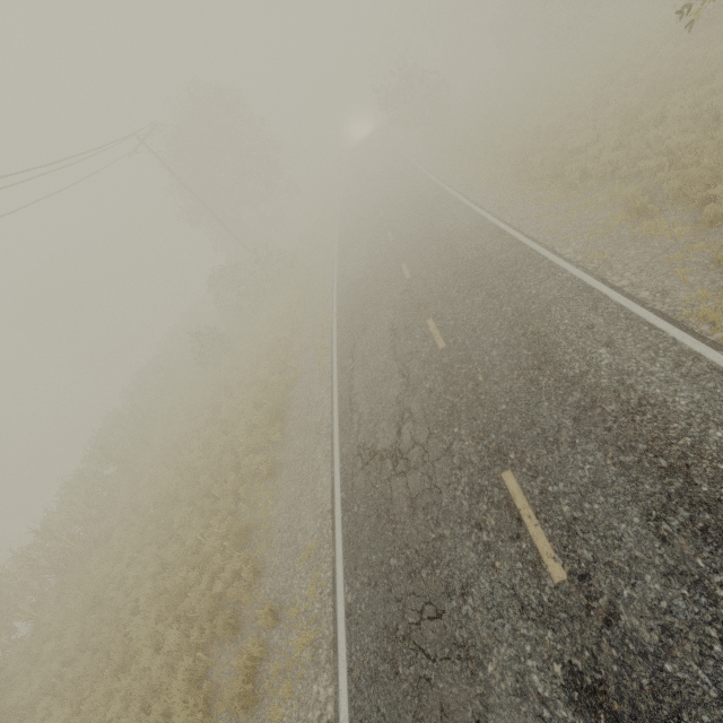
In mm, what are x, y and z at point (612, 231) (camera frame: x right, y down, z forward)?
(6383, -3313, 9180)

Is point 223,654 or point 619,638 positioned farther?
point 223,654

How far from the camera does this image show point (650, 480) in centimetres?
491

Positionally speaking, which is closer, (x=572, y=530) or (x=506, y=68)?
(x=572, y=530)

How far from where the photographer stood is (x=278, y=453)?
11.2 meters

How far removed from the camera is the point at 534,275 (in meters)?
9.54

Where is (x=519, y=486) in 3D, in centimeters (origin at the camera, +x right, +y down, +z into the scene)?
(256, 203, 588)

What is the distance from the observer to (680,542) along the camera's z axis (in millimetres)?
4309

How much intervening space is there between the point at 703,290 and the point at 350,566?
814cm

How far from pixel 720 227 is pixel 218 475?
14.6 m

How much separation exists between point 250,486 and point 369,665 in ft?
21.8

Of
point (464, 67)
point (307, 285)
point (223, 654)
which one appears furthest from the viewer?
point (464, 67)

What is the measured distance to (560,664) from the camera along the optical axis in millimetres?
4184

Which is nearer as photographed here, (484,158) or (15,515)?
(484,158)

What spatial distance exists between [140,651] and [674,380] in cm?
1251

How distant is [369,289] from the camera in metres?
15.3

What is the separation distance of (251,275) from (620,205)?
21898 millimetres

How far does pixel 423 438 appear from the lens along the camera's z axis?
307 inches

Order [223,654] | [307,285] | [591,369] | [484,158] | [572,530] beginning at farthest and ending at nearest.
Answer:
[307,285] → [484,158] → [223,654] → [591,369] → [572,530]
